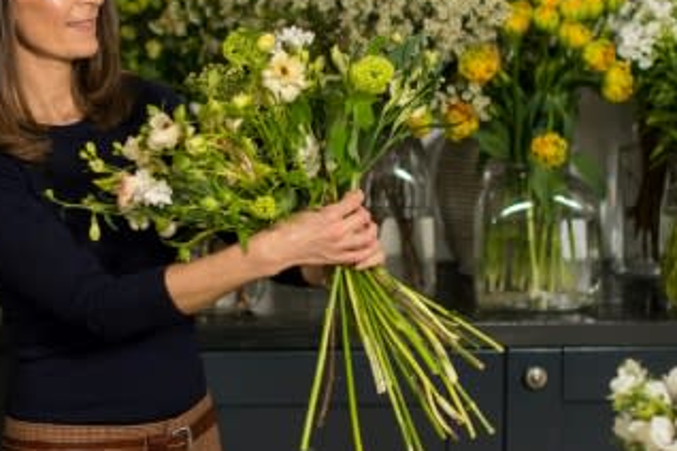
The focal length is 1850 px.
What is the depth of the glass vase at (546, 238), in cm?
331.4
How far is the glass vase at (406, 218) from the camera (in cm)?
343.8
